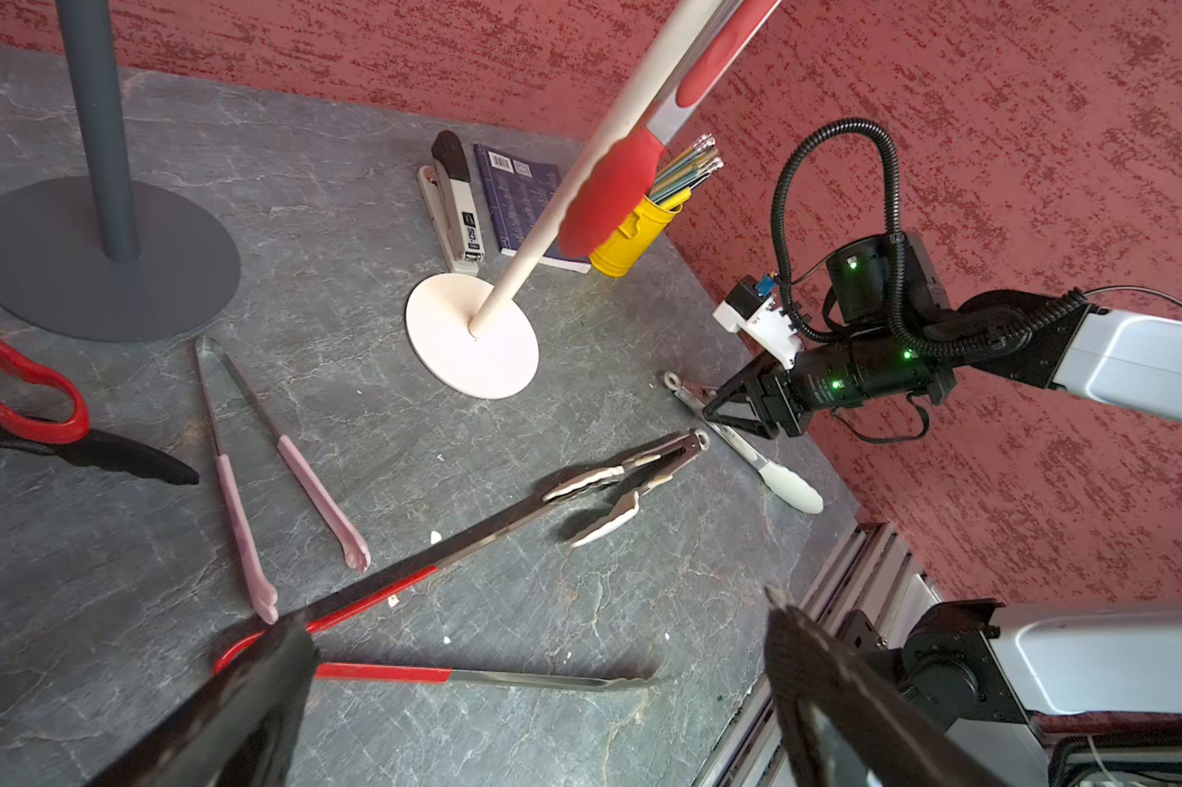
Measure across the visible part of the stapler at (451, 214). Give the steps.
Physical span ≈ 14.5 cm
Edge pixels: (436, 137), (462, 272)
Span in pixels = √((462 − 436)² + (272 − 137)²) = 137 px
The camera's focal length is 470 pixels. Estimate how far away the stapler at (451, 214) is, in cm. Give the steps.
Depth = focal length × physical span ÷ span in pixels = 470 × 14.5 ÷ 137 = 49.7 cm
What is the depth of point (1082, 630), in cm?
32.1
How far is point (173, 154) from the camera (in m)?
0.39
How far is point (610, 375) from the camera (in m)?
0.54
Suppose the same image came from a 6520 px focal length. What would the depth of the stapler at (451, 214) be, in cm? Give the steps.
Depth = focal length × physical span ÷ span in pixels = 6520 × 14.5 ÷ 137 = 690.1 cm
